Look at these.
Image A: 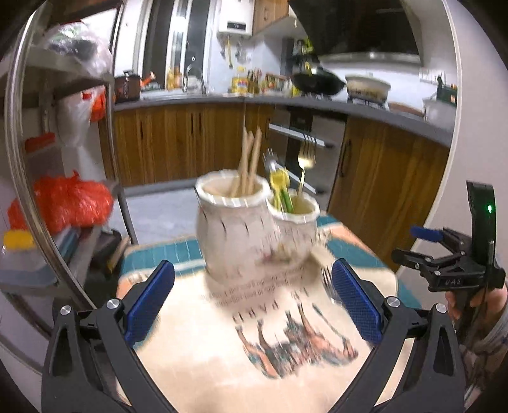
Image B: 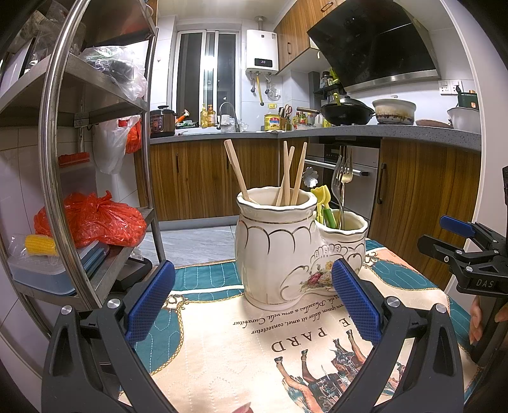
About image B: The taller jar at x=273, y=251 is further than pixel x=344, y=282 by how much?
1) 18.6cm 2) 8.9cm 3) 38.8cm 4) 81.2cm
2)
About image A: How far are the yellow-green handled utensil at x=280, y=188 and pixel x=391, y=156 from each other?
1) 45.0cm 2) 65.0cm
1)
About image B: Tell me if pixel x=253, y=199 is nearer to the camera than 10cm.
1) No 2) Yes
1)
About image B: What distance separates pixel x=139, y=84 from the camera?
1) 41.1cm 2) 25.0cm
1)
